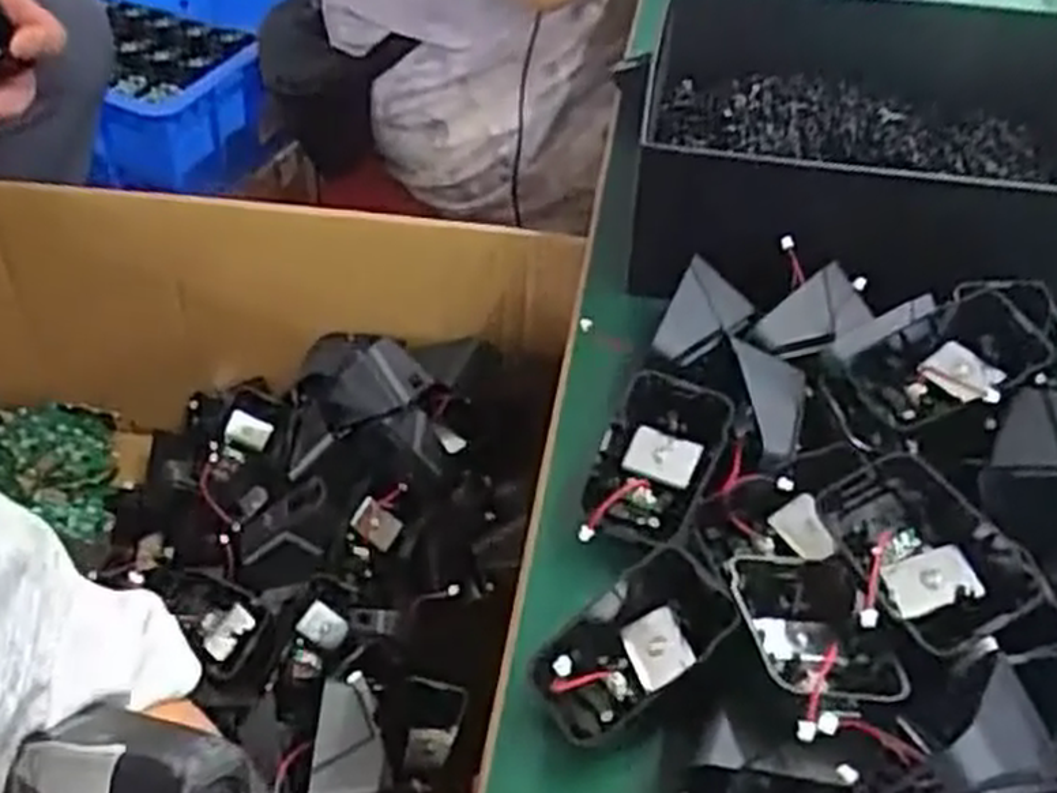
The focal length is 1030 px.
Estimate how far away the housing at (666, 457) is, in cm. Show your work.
Opposite edges: (685, 379), (626, 540)
Actual span ≈ 6.8 cm
Apparent span = sqrt((685 - 626)^2 + (540 - 379)^2) = 171 px
Distance = focal length * actual span / apparent span = 1030 * 6.8 / 171 = 41.0 cm
